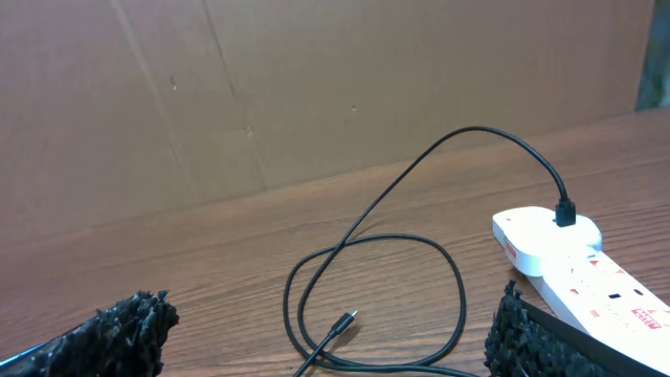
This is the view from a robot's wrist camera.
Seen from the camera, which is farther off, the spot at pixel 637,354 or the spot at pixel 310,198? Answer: the spot at pixel 310,198
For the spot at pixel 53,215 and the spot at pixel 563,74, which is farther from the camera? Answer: the spot at pixel 53,215
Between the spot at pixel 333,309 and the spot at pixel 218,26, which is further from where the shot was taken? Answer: the spot at pixel 218,26
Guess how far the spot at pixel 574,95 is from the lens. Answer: 0.570m
